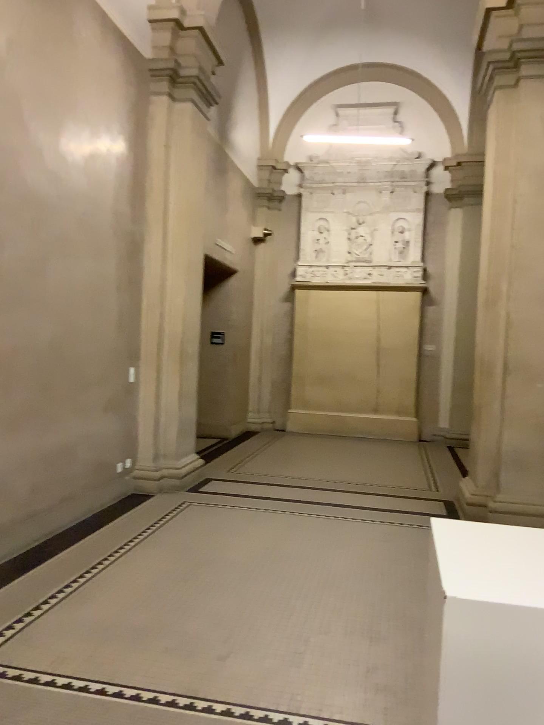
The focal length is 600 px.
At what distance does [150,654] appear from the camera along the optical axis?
2846mm

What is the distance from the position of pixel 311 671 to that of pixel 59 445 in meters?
2.69

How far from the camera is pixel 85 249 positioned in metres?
4.92

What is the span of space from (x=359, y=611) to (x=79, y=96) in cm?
431

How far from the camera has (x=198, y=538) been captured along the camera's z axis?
453 centimetres

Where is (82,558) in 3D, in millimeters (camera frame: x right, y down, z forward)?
(-1286, 1330, 4051)

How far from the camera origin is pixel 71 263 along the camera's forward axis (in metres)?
4.68

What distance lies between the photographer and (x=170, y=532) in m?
4.63

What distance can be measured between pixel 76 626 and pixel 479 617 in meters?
2.49

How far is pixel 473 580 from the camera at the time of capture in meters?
1.35

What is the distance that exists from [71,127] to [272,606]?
3777 millimetres

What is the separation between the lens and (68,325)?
4664 millimetres

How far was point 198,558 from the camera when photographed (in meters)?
4.12

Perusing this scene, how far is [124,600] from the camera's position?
11.2 ft

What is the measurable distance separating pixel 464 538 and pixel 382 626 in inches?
71.7

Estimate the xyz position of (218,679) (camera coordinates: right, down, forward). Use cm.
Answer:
(-24, 141, 265)

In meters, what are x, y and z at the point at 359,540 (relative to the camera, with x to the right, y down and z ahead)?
(0.66, 1.38, 4.59)
